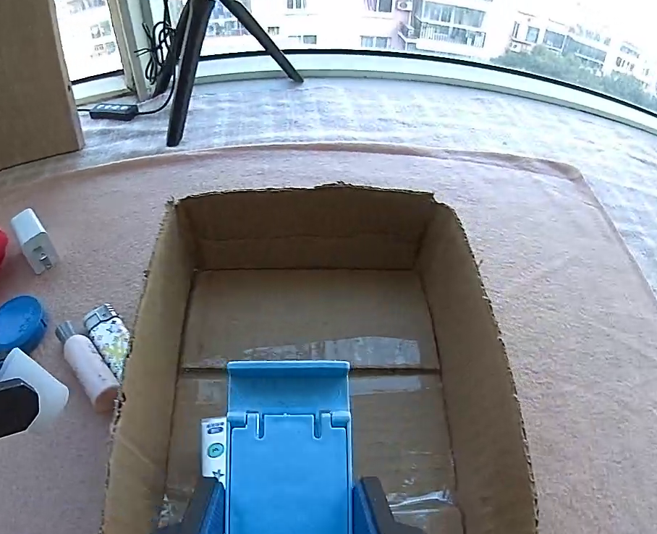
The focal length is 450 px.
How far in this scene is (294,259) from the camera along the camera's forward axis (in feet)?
0.970

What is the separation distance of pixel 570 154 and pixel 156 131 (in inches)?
18.58

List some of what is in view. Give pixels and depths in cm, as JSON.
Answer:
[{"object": "box", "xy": [501, 380], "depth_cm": 19.1}, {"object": "blue folding phone stand", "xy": [289, 496], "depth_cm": 10.7}, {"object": "case", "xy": [51, 394], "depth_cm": 11.7}]

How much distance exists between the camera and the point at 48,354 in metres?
0.254

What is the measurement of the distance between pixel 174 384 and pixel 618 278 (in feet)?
1.184

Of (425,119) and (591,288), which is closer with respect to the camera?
(591,288)

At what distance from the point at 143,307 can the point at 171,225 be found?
0.207 feet

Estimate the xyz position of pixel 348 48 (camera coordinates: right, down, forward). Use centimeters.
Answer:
(3.2, -30.0, 55.7)

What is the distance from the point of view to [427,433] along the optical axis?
22.8cm

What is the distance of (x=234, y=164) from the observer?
39.5 centimetres

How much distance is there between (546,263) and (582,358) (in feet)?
0.288

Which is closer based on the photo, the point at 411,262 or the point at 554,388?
the point at 554,388

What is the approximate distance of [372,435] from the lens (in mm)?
226

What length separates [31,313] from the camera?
261 mm

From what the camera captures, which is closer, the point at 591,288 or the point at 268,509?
the point at 268,509

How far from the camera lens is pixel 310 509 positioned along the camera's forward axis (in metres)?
0.106

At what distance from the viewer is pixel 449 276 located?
25.7 centimetres

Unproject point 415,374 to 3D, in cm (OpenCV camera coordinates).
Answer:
(5.1, 6.1, 25.2)
